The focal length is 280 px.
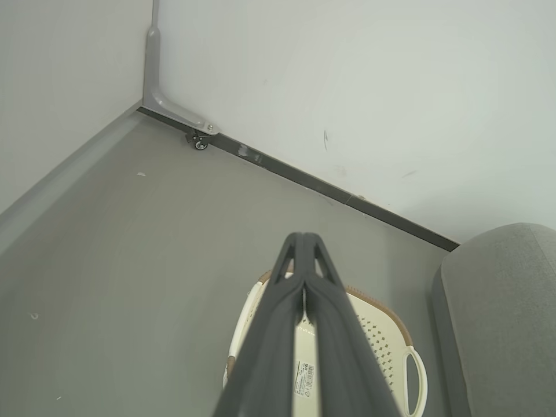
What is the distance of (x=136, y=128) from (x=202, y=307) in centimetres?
55.1

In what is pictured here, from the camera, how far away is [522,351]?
1.372 ft

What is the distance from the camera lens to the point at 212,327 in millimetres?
540

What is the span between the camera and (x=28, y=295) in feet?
1.584

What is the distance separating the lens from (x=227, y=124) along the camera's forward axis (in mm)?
859

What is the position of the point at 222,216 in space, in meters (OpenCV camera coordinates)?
(-0.138, 0.022, 0.727)

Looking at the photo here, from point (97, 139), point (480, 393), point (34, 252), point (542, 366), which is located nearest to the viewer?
point (542, 366)

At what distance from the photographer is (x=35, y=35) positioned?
43.3cm

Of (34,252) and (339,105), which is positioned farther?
(339,105)

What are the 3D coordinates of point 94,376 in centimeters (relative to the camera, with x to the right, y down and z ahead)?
(-28.1, 25.6, 43.7)

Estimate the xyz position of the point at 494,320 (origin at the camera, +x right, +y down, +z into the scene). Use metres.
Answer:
(0.424, 0.221, 0.492)

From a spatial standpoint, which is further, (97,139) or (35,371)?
(97,139)

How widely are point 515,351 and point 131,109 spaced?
3.250 ft

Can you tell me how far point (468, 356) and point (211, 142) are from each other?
86.3 centimetres

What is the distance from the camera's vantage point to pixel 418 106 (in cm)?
69.2

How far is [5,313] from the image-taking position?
454mm

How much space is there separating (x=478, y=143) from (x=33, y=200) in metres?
1.019

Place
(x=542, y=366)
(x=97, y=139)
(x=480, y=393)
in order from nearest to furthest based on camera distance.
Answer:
1. (x=542, y=366)
2. (x=480, y=393)
3. (x=97, y=139)

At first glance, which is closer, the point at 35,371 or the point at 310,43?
the point at 35,371

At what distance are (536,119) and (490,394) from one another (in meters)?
0.646

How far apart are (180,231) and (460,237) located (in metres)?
0.897

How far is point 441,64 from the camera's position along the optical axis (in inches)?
24.43

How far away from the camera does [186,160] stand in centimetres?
81.2
